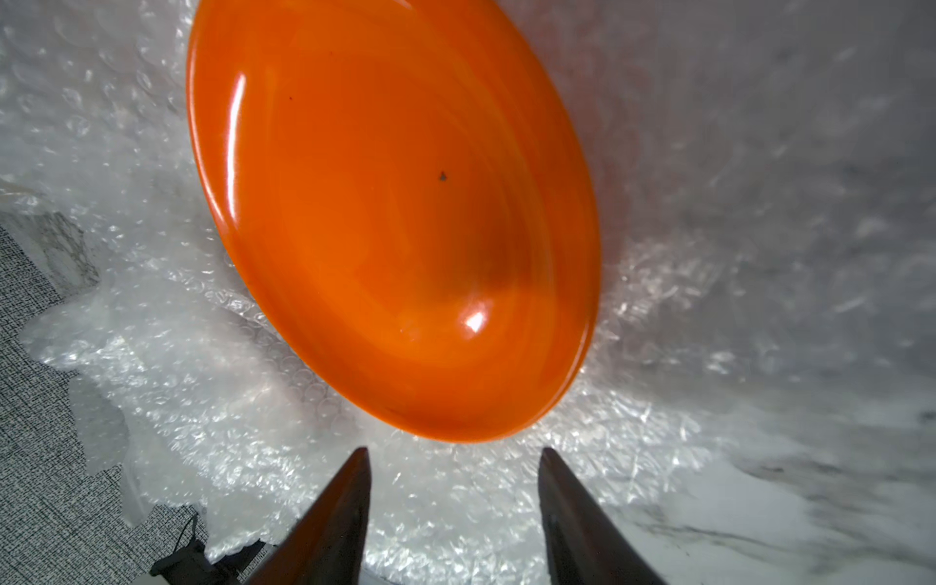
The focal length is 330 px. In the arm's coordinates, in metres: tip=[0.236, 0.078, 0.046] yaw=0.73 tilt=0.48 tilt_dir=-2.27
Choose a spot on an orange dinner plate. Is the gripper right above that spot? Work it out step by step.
Orange dinner plate: pixel (396, 218)
Spot straight below the gripper: (491, 404)
Error right in the picture ≈ -0.037 m
Error up in the picture ≈ 0.056 m
Picture right, in the arm's axes = (cos(yaw), sin(yaw)) = (cos(0.73), sin(0.73)) = (0.745, 0.667)
Picture up, in the arm's axes = (-sin(yaw), cos(yaw)) = (-0.667, 0.745)
Move = error right · picture right + error up · picture up = -0.037 · (0.745, 0.667) + 0.056 · (-0.667, 0.745) = (-0.065, 0.017) m
Goal = tip + move = (0.236, 0.078) + (-0.065, 0.017) = (0.171, 0.095) m
Length of the move = √((-0.065)² + 0.017²) = 0.067 m
Lined up (within 0.02 m)? 0.067 ≥ 0.02, so no
